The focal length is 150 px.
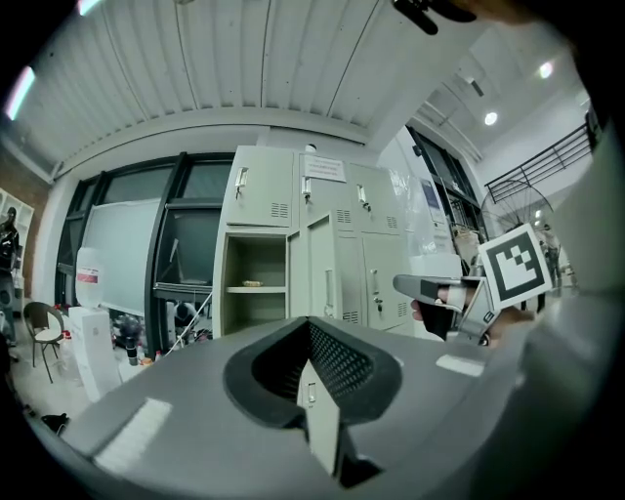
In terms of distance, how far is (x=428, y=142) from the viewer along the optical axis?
298.9 centimetres

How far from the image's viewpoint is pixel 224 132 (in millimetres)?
1154

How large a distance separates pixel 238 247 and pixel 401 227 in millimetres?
905

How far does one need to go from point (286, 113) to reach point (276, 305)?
1.823 metres

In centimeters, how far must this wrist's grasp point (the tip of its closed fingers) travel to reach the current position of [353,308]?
53.1

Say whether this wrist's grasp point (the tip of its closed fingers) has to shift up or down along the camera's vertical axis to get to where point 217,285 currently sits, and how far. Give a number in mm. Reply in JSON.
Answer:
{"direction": "down", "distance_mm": 82}

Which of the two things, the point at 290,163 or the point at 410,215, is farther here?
the point at 410,215

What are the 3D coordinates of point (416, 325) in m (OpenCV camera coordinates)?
(0.559, 0.410, 0.633)

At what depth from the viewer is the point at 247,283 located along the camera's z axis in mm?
682

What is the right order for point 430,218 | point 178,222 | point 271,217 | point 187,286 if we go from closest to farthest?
point 271,217, point 187,286, point 178,222, point 430,218

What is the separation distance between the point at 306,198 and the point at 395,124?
149.5cm

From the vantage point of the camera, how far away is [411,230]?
86.6 cm

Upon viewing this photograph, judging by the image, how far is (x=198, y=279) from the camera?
125.2cm

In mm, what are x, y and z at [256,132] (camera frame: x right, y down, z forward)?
(-560, -1191, 1221)

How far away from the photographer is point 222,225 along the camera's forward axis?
53.1cm

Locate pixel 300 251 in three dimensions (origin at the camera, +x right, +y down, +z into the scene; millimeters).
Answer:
(-38, 9, 504)

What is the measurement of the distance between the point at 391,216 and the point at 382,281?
1.201 feet

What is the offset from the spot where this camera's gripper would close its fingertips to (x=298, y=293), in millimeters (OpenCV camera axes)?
(-52, 98, 376)

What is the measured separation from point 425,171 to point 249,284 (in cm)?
273.2

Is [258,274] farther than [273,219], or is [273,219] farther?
[258,274]

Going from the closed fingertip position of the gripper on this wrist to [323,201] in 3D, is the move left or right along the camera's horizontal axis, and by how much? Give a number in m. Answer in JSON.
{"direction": "right", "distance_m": 0.049}

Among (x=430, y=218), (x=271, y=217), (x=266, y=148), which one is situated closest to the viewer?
(x=271, y=217)

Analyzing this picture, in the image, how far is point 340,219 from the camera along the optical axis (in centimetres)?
65.8

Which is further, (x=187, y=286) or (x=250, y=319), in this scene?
(x=187, y=286)

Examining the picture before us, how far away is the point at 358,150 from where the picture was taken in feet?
4.879

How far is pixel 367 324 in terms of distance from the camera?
0.571 meters

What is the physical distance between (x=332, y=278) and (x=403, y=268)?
1.789ft
